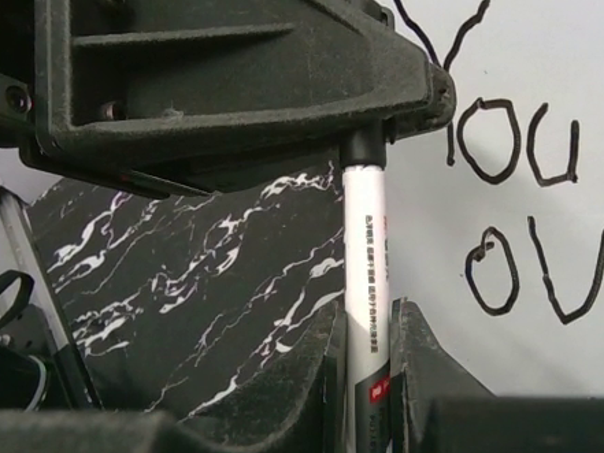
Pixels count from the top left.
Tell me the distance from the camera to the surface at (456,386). About 89 millimetres
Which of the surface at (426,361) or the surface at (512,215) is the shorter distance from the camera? The surface at (426,361)
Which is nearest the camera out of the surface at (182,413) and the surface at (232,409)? The surface at (232,409)
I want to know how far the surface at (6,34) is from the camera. About 145 millimetres
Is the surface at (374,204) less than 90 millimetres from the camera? No
